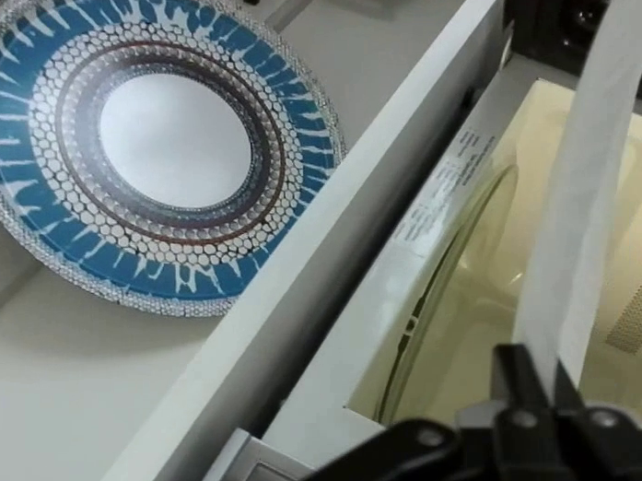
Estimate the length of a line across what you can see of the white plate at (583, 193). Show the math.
Physical size ≈ 1.8 cm
Edge pixels: (549, 178), (615, 192)
Size in pixels = √((615 - 549)² + (192 - 178)²) = 67 px
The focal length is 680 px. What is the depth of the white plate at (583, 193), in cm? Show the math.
Depth = focal length · physical size / size in pixels = 680 · 1.8 / 67 = 18.3 cm
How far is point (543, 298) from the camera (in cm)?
16.6
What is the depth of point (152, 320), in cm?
74.8
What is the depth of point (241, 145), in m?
0.81
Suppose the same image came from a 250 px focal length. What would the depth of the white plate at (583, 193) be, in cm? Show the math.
Depth = focal length · physical size / size in pixels = 250 · 1.8 / 67 = 6.7 cm
